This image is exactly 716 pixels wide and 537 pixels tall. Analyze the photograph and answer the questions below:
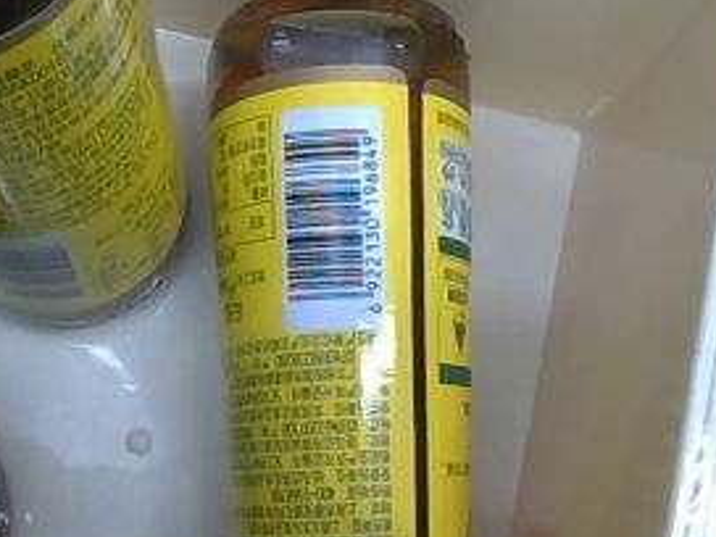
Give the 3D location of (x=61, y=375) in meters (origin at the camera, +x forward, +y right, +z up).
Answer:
(0.186, -0.054, -0.020)

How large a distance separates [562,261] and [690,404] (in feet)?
0.240

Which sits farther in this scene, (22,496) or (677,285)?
(22,496)

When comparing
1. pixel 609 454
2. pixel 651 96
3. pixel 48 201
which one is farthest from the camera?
pixel 651 96

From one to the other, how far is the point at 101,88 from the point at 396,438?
0.066 metres

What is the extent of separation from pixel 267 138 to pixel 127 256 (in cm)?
2.9

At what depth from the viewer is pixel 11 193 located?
0.405 ft

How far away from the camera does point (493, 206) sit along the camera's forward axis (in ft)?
0.667

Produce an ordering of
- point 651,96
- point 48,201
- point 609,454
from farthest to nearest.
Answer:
point 651,96 > point 609,454 > point 48,201

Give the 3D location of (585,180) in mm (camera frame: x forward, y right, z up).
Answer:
(198, 43, 16)

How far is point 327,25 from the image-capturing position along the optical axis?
0.516 ft

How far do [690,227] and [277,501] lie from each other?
7.1 centimetres

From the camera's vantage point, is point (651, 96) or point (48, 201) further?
point (651, 96)

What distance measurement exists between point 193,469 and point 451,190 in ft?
0.230

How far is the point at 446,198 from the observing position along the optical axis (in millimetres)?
159

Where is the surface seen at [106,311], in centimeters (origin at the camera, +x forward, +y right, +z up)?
(17.9, -4.4, -0.8)

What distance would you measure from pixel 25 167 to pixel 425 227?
61 millimetres

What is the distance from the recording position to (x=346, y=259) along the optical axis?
152 mm

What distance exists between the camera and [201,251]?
0.635 ft

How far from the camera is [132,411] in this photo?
18.6 centimetres

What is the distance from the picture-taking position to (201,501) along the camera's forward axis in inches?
7.23

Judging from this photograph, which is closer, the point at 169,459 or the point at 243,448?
the point at 243,448

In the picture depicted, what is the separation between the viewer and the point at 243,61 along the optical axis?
15.9cm
